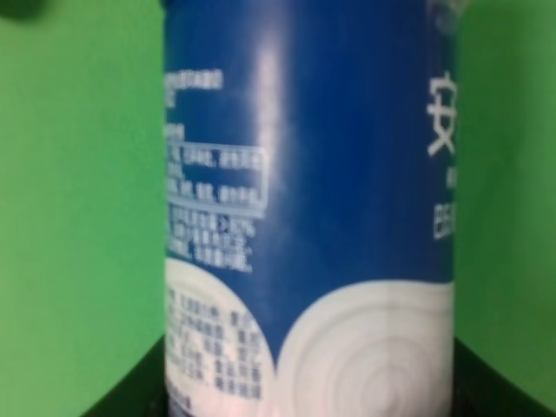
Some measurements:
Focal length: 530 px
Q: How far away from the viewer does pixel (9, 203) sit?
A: about 194 millimeters
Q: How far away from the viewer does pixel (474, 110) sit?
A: about 200 millimeters
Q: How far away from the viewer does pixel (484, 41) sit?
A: about 195 millimeters
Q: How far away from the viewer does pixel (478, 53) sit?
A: about 196 millimeters
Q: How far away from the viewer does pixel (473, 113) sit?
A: about 200 millimeters
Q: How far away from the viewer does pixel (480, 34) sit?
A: about 195 millimeters
